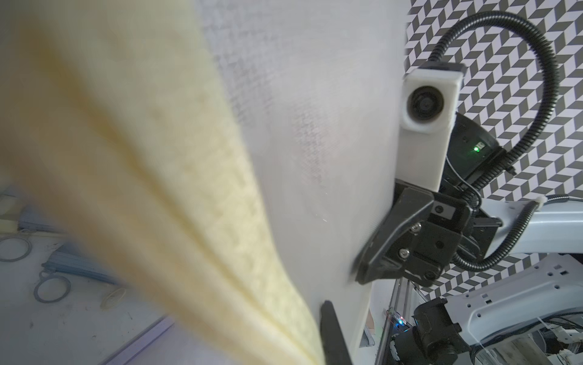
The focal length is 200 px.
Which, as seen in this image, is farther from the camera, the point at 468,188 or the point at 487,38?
the point at 487,38

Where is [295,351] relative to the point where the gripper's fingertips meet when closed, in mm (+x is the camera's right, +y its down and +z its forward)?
(-2, -5, -34)

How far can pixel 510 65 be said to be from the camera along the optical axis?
0.49 m

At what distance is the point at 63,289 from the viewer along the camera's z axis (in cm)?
21.5

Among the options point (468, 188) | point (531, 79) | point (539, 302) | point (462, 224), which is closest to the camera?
point (462, 224)

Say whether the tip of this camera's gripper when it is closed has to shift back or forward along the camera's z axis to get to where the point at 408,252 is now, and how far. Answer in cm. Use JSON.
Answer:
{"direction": "forward", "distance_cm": 5.8}

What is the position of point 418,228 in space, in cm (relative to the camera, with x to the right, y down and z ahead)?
(8.6, 2.7, 15.1)

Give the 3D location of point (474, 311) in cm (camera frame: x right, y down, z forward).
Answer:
(27.9, 18.3, 32.9)

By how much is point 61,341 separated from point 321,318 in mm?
276

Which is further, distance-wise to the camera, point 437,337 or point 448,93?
point 437,337

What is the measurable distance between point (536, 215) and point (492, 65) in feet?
1.51

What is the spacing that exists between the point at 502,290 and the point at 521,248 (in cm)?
12.2

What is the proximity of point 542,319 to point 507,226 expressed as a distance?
21.3cm

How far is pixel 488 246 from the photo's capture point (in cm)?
22.8

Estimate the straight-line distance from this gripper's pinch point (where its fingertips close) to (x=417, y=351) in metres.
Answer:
0.42

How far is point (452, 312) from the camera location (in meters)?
0.35

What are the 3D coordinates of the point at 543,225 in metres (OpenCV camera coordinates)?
(0.282, 0.039, 0.237)

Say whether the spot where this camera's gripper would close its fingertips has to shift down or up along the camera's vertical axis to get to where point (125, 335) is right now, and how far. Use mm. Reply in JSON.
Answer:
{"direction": "down", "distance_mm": 96}

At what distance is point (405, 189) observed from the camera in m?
0.14

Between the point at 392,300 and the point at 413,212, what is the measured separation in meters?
0.54

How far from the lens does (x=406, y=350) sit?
1.291 feet

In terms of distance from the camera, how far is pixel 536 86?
47.5 centimetres

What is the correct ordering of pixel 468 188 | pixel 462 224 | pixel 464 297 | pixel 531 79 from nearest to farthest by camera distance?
pixel 462 224 < pixel 468 188 < pixel 464 297 < pixel 531 79

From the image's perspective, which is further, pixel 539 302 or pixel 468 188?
pixel 539 302

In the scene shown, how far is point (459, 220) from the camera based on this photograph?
0.498 feet

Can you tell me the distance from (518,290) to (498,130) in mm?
399

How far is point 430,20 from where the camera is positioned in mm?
557
